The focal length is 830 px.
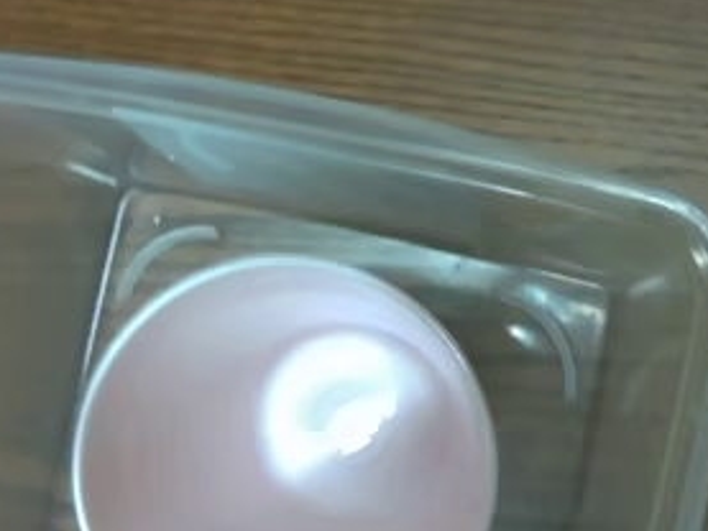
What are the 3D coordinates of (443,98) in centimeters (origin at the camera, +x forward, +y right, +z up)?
(25.6, 2.8, 5.1)

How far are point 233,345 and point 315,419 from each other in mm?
23

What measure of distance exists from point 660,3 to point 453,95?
0.067 meters

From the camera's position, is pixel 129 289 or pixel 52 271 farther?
pixel 129 289

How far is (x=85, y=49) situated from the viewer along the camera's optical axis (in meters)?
0.282

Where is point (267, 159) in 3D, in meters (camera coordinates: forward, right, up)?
(0.193, -0.019, 0.024)

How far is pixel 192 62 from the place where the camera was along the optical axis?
0.898 ft

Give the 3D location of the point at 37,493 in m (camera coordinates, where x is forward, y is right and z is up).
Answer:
(0.266, -0.100, -0.073)

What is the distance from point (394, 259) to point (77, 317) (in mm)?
102

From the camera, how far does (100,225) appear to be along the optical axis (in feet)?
0.878

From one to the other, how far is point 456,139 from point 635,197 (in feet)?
0.112

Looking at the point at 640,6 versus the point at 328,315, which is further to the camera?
the point at 640,6

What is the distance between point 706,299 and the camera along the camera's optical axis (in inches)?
5.63

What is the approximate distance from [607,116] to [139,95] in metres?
0.140

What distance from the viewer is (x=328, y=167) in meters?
0.183

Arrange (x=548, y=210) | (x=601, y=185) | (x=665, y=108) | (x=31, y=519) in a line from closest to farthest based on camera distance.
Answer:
(x=601, y=185)
(x=548, y=210)
(x=665, y=108)
(x=31, y=519)

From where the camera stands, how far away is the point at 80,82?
0.170 m

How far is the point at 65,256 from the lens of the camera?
251mm

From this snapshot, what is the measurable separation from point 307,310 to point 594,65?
0.131 m

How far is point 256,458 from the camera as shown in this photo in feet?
0.582

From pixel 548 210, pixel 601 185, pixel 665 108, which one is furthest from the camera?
pixel 665 108

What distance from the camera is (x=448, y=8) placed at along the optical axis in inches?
10.14
